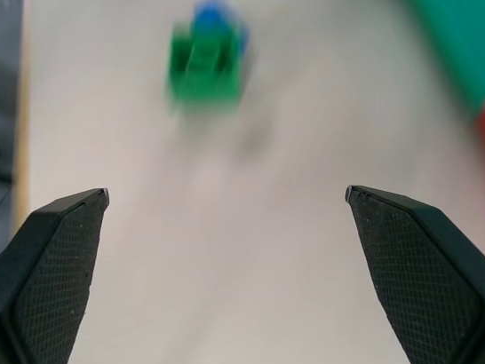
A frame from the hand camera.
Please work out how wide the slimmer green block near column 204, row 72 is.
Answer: 34 mm
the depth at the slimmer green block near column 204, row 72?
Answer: 164 mm
